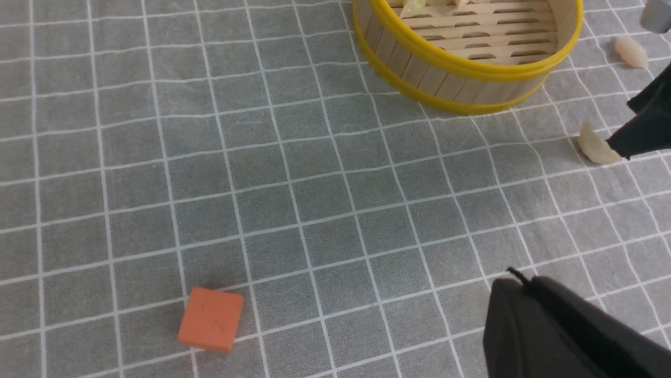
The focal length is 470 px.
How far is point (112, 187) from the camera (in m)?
0.38
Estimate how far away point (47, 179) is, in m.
0.37
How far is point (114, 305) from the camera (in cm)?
34.2
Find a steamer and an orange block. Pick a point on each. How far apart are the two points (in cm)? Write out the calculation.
Steamer: pixel (461, 67), depth ≈ 41.1 cm
Orange block: pixel (210, 318), depth ≈ 31.7 cm
Difference in the image plane ≈ 27.2 cm
Depth difference = 41.1 − 31.7 = 9.4 cm
Total distance = √(difference in the image plane² + depth difference²) = √(27.2² + 9.4²) = 28.8 cm
